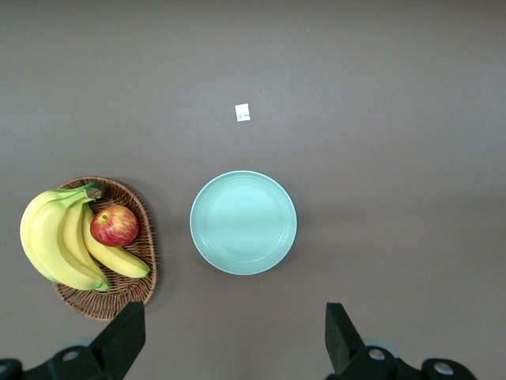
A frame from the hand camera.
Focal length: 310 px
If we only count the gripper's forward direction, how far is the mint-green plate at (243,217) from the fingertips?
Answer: approx. 0.422 metres
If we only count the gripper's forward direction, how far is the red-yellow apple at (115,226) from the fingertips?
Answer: approx. 0.356 metres
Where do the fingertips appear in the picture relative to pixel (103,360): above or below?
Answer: above
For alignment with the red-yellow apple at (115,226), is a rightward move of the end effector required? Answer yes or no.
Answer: no
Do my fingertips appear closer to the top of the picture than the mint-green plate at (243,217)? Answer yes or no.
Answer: no
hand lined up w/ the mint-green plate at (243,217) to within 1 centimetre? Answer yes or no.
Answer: no
